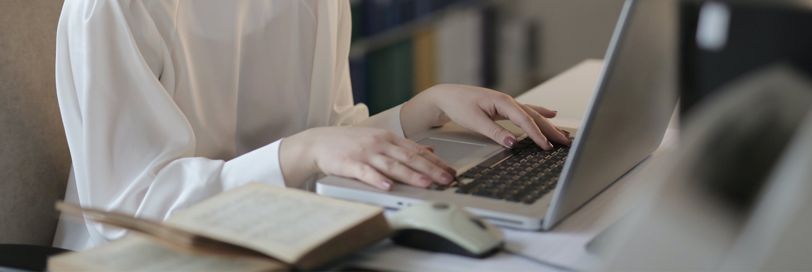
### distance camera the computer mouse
32.7 inches

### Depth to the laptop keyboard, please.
39.6 inches

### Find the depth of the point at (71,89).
42.8 inches

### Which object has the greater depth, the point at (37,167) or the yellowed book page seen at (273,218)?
The point at (37,167)

